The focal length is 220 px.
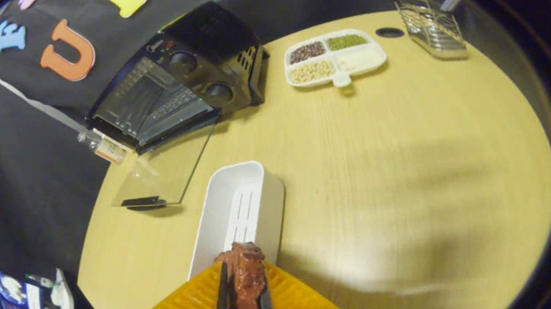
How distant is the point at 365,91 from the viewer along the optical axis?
0.251 m

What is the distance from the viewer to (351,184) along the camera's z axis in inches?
7.46

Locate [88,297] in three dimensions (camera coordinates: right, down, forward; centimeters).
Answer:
(-52.7, 46.3, 29.0)

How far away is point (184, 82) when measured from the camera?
274mm

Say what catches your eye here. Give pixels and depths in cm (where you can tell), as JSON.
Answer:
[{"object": "white divided dish", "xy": [336, 58], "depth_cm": 29.4}, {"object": "white slotted tray", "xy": [238, 213], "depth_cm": 22.0}, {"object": "wire rack", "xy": [431, 26]}, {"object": "black toaster oven", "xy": [181, 79], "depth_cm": 26.8}, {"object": "wooden table", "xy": [409, 190], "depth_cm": 15.6}]

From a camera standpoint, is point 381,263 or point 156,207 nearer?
point 381,263

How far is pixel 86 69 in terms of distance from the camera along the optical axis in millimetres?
524

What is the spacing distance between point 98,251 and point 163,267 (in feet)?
1.208

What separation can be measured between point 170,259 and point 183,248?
3.4cm

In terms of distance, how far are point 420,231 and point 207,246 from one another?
0.637 feet

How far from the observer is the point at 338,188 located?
0.635 feet

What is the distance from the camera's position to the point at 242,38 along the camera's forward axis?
1.163ft

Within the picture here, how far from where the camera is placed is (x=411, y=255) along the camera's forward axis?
12.1cm

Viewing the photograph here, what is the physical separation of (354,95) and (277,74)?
6.69 inches

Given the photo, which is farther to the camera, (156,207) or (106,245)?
(106,245)

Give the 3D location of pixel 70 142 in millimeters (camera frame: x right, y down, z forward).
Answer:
(-848, -98, 600)

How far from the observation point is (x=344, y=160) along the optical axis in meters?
0.211

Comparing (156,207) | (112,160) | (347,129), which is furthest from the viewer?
(112,160)
